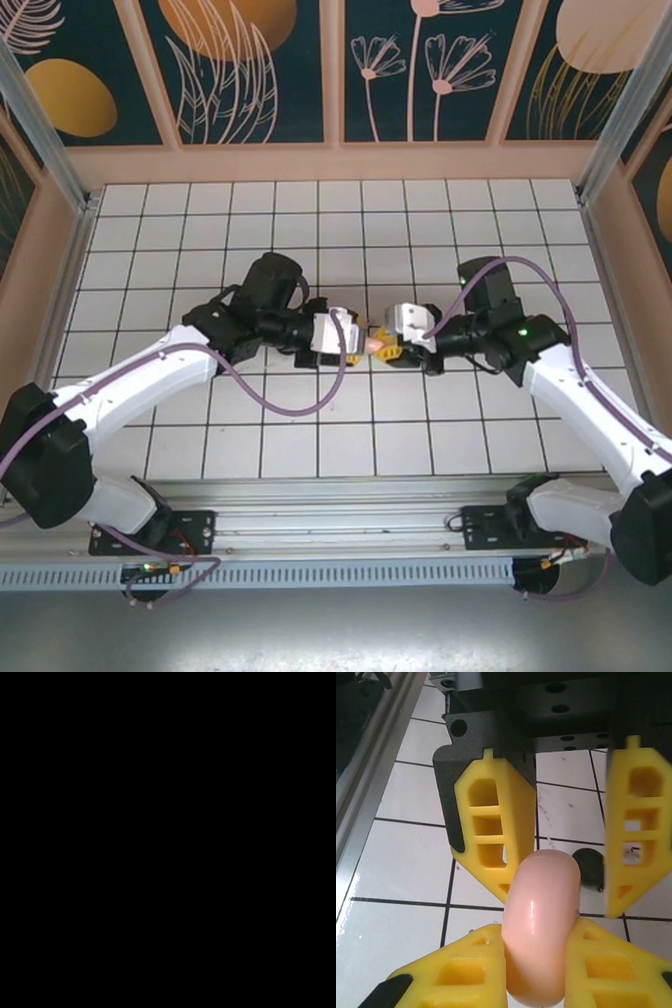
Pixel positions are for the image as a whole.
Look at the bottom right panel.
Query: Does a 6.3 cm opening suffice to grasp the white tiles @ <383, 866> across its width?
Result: no
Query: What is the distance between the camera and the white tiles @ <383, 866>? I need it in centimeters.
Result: 31.9
